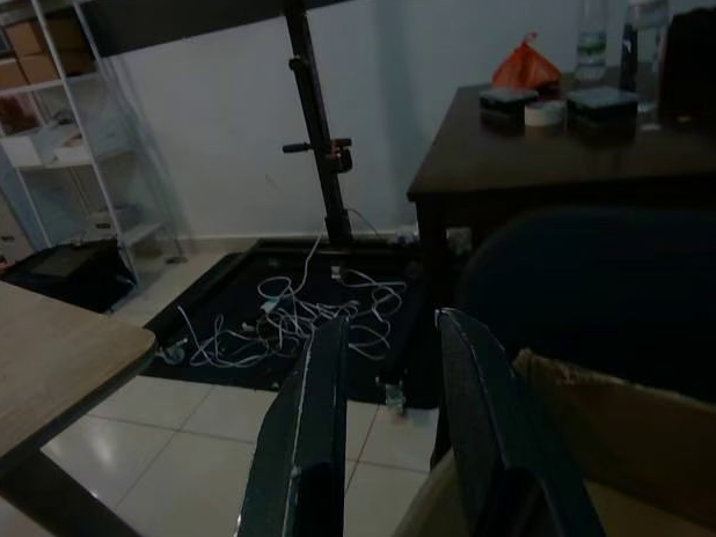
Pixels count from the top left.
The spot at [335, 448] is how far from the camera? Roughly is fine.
7 cm.
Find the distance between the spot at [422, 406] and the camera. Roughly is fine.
121 cm.
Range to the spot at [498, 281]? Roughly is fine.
54 cm.
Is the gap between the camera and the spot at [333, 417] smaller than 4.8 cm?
No.
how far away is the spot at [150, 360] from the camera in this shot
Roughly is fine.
45 cm.
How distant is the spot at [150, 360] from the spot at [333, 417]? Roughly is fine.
43 cm.
